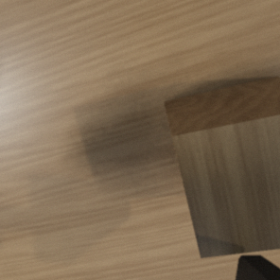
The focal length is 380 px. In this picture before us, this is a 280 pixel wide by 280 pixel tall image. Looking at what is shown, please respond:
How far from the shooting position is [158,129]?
0.550 feet

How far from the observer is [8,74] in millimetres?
159

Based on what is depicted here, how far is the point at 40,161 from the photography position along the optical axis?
17.3cm

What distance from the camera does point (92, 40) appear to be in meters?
0.154

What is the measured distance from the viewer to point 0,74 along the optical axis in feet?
0.521

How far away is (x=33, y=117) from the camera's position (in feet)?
0.544

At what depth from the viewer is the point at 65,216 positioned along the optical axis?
0.599ft

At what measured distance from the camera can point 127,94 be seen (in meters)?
0.162
